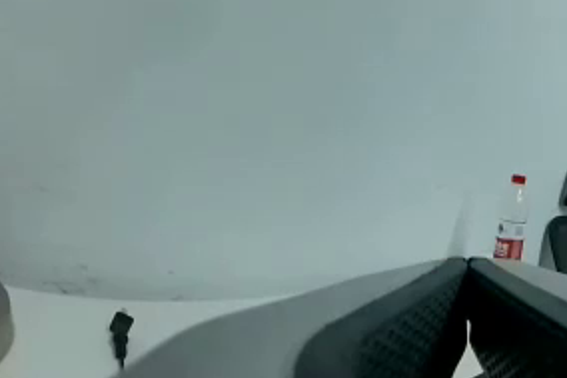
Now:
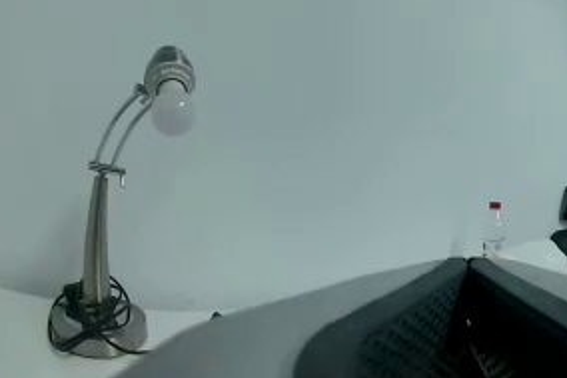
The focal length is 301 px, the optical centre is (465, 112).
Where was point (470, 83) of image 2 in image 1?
[499, 29]
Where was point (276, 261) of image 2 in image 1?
[224, 230]
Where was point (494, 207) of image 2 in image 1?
[517, 180]
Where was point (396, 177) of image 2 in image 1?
[404, 128]
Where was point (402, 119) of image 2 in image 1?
[421, 52]
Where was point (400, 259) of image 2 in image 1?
[396, 238]
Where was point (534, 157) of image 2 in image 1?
[548, 131]
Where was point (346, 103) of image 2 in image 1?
[353, 13]
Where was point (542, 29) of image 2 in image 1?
out of view
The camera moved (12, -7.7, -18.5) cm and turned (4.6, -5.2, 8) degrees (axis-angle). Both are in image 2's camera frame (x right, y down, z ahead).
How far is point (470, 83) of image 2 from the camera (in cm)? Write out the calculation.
Same point in image 1: (499, 29)
Lens distortion: small
Corrected for the turn = (499, 29) rotated by (-4.6, 5.2, -8) degrees = (516, 48)
Shift in x = 516 - 470 = 46 px
Pixels from centre = 516 - 465 = 51 px
Depth = (focal length * move right - pixels from centre * move ahead) / shift = (301 * 12 - 51 * (-18.5)) / 46 = (3612 - (-943.5)) / 46 = 4555.5 / 46 = 99.0 cm
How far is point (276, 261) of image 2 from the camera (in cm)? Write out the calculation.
Same point in image 1: (224, 230)
Lens distortion: too large to triangulate
Depth by eye ≈ 51.6 cm
